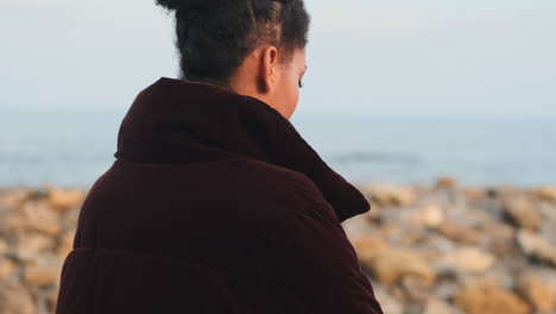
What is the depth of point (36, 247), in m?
7.078
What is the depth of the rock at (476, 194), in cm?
848.8
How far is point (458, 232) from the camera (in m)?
7.500
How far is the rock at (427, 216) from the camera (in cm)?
778.5
